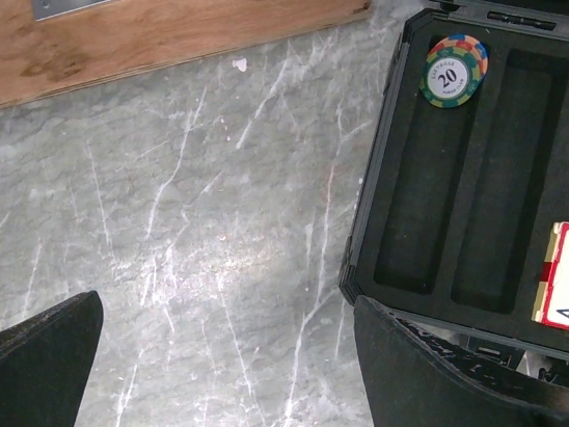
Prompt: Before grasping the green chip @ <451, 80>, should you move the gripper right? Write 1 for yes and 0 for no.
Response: 1

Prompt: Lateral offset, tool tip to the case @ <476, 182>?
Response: right by 15.8 centimeters

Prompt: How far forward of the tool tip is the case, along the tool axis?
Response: approx. 14.2 centimeters

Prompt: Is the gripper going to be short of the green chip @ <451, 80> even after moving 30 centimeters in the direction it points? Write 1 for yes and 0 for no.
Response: 0

